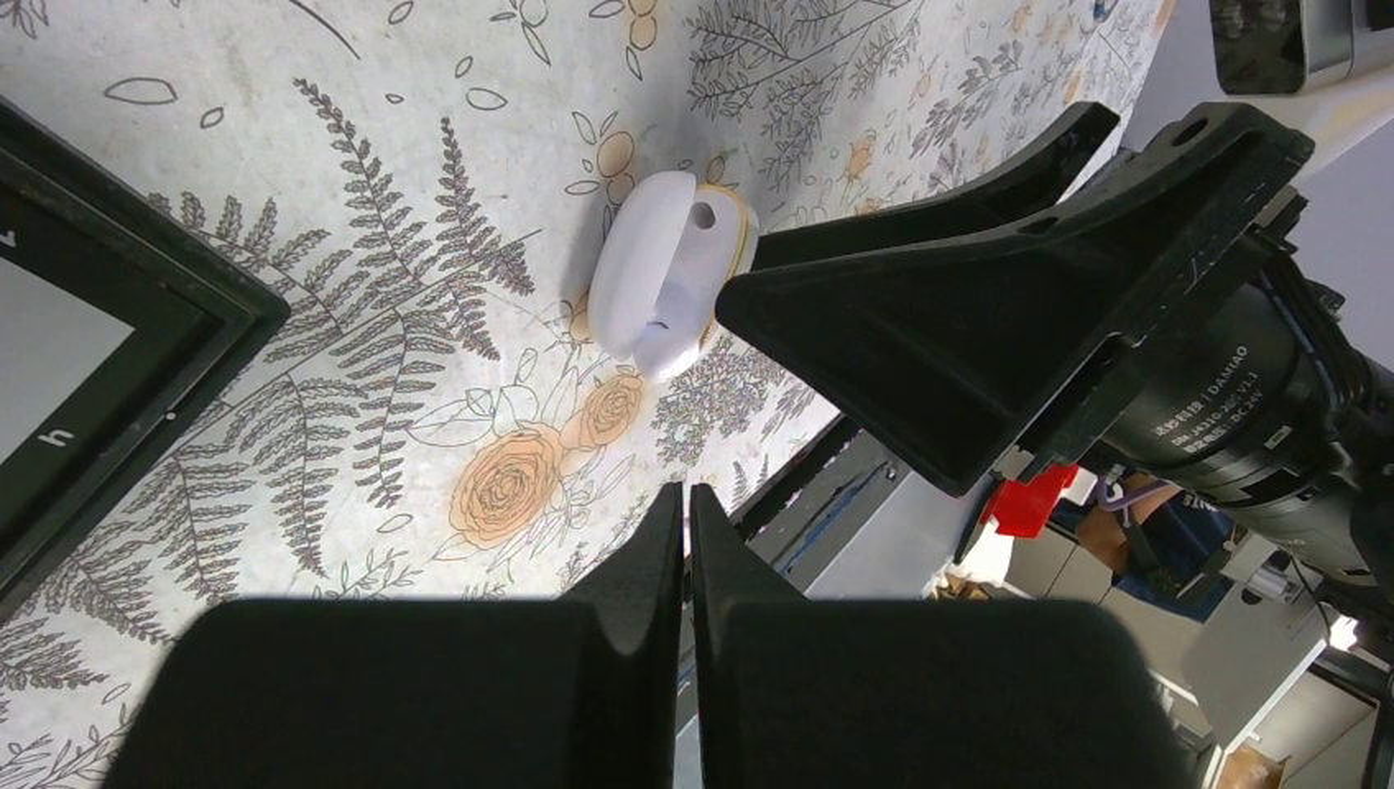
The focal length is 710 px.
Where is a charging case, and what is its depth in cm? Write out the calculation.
Location: (684, 230)
Opposite edges: (616, 357), (714, 186)
Size in pixels = √((714 − 616)² + (357 − 186)²) = 197 px
True size ≈ 5.6 cm
Depth = focal length × true size / size in pixels = 710 × 5.6 / 197 = 20.2 cm
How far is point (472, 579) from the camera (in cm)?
21.5
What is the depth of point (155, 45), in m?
0.10
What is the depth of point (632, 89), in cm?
17.5
